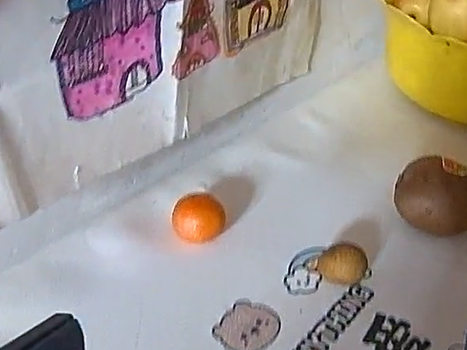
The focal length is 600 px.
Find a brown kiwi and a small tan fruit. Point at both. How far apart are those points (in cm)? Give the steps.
Brown kiwi: pixel (437, 192), depth ≈ 39.3 cm
Small tan fruit: pixel (342, 265), depth ≈ 35.7 cm
Difference in the image plane ≈ 8.0 cm
Depth difference = 39.3 − 35.7 = 3.6 cm
Total distance = √(difference in the image plane² + depth difference²) = √(8.0² + 3.6²) = 8.8 cm
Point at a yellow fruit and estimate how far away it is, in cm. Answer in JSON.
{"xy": [460, 10], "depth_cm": 45.5}
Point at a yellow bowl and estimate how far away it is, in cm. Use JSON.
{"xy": [464, 83], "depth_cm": 50.1}
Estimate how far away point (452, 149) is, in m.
0.516
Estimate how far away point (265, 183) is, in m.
0.443
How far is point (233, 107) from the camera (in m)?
0.461
